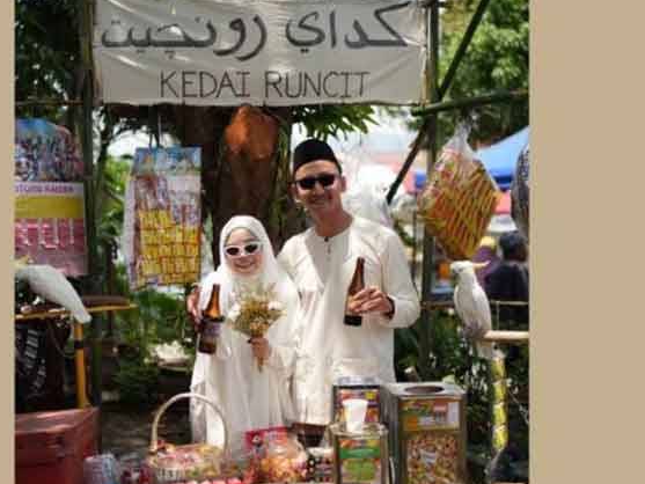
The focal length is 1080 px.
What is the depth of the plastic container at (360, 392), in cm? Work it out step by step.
Edge pixels: (331, 400), (381, 400)
True size ≈ 21.1 cm
Size in the image = 381 - 331 = 50 px
Distance from the camera = focal length * true size / size in the image = 1080 * 21.1 / 50 = 455.8 cm
